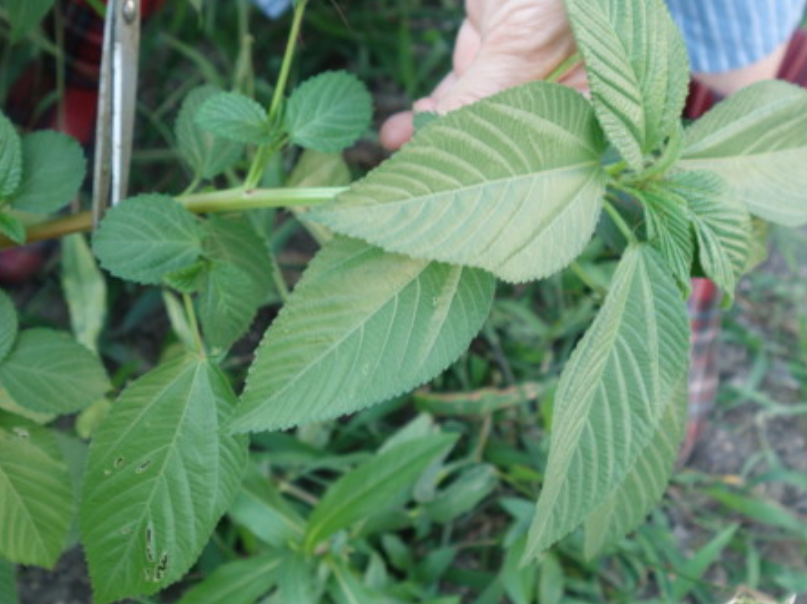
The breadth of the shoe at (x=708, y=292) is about 3 in.
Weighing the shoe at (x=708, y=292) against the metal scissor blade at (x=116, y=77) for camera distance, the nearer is the metal scissor blade.
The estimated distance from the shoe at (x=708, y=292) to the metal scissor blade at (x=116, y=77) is 17 in.
